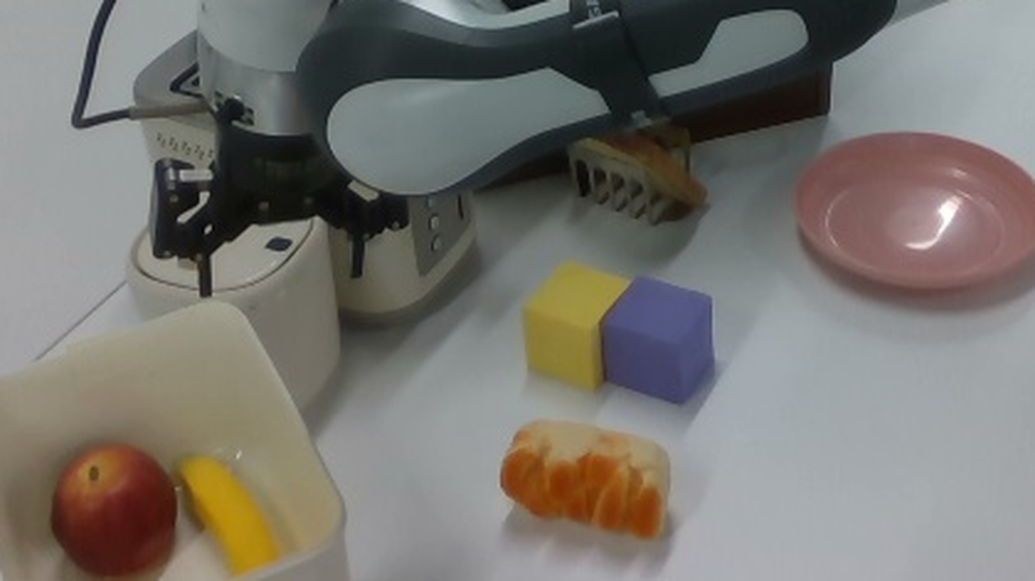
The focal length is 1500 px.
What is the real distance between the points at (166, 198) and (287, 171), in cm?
7.8
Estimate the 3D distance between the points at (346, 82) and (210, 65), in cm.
15.6
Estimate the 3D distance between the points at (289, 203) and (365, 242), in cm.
7.0
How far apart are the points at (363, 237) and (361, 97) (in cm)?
28.8
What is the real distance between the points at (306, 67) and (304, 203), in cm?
22.0
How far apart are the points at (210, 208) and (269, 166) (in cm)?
9.1
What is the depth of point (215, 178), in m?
0.842
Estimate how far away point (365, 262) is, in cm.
92.9
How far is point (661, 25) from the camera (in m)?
0.600
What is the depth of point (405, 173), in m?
0.645
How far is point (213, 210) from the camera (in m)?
0.874
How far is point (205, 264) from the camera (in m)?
0.886
